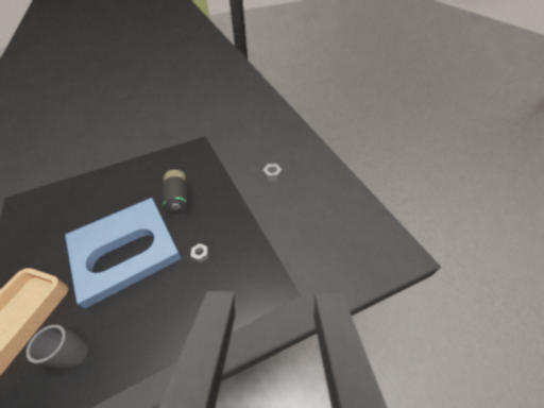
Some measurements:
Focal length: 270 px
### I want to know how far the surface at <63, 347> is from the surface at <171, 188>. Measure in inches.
8.4 inches

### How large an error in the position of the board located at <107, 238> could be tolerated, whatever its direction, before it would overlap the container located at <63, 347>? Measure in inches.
1.3 inches

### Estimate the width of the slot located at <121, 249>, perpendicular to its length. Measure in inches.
1.6 inches

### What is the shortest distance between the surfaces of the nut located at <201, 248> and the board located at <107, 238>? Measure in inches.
0.6 inches

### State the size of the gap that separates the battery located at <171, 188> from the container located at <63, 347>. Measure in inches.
6.8 inches

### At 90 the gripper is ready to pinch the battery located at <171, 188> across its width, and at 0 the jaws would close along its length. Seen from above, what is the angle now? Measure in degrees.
75°

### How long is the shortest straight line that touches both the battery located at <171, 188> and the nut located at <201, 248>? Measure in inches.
2.7 inches

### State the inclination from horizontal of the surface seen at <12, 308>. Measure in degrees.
1°

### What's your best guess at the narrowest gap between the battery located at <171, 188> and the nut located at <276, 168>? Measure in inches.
4.8 inches

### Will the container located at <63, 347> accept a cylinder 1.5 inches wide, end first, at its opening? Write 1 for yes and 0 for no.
0

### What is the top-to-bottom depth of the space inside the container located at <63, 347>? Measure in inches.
1.5 inches

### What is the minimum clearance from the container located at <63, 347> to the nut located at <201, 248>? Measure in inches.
5.3 inches

